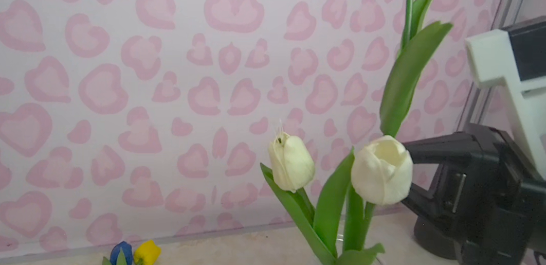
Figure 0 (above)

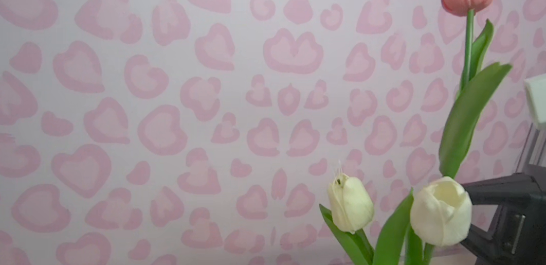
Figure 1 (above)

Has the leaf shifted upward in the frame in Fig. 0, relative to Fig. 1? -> Yes.
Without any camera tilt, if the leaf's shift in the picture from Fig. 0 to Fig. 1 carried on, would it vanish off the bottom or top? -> Bottom.
